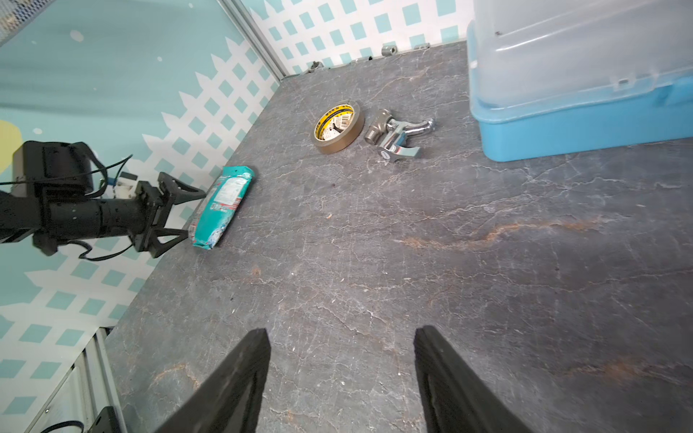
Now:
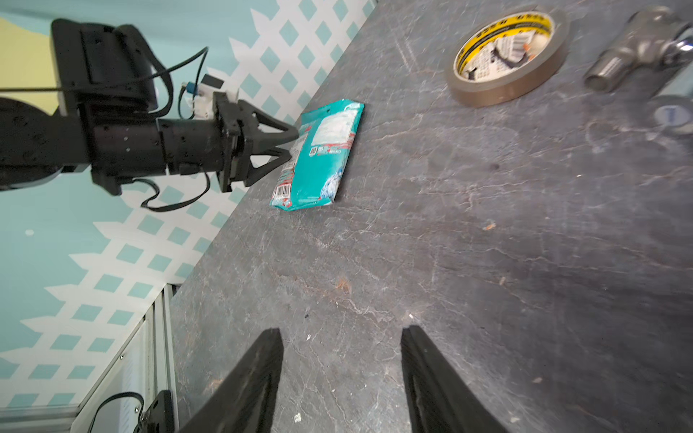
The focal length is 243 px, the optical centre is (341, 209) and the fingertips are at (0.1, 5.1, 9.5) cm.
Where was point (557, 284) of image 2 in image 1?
[352, 235]
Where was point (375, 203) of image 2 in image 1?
[275, 216]
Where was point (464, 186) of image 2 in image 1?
[319, 198]
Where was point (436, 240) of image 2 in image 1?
[306, 230]
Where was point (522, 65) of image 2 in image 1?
[342, 131]
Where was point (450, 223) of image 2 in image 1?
[312, 219]
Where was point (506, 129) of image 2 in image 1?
[339, 165]
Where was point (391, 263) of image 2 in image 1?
[283, 249]
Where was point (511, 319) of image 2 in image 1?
[335, 257]
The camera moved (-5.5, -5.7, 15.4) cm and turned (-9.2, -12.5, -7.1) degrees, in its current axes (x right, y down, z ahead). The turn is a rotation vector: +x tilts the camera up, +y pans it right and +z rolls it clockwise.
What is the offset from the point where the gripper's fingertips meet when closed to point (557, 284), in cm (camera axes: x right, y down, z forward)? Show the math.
Match in image 1: (352, 235)
Lens distortion: small
Corrected for the turn = (352, 235) rotated by (9.2, 12.5, 7.1) degrees = (405, 201)
Shift in x = 405 - 557 = -152 px
Pixels from centre = 405 - 341 = 64 px
Depth = (focal length · move right - pixels from centre · move ahead) / shift = (243 · (-5.5) - 64 · 15.4) / (-152) = (-1336.5 - 985.6) / (-152) = -2322.1 / (-152) = 15.3 cm
Right of the camera ≈ 13.7 cm
Down from the camera ≈ 4.4 cm
Offset = (right, down, depth) - fingertips = (13.7, 4.4, 15.3) - (0.1, 5.1, 9.5) = (13.6, -0.7, 5.8) cm
Between the fingers? no
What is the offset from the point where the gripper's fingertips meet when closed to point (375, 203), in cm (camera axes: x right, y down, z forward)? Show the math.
Match in image 1: (275, 216)
Lens distortion: small
Corrected for the turn = (275, 216) rotated by (9.2, 12.5, 7.1) degrees = (331, 172)
Shift in x = 331 - 375 = -44 px
Pixels from centre = 331 - 341 = -10 px
Depth = (focal length · move right - pixels from centre · move ahead) / shift = (243 · (-5.5) - (-10) · 15.4) / (-44) = (-1336.5 - (-154)) / (-44) = -1182.5 / (-44) = 26.9 cm
Right of the camera = (x - centre x) · depth / focal length = (375 - 341) · 26.9 / 243 = 3.8 cm
Down from the camera = (y - centre y) · depth / focal length = (203 - 209) · 26.9 / 243 = -0.7 cm
Offset = (right, down, depth) - fingertips = (3.8, -0.7, 26.9) - (0.1, 5.1, 9.5) = (3.7, -5.8, 17.4) cm
Between the fingers? no
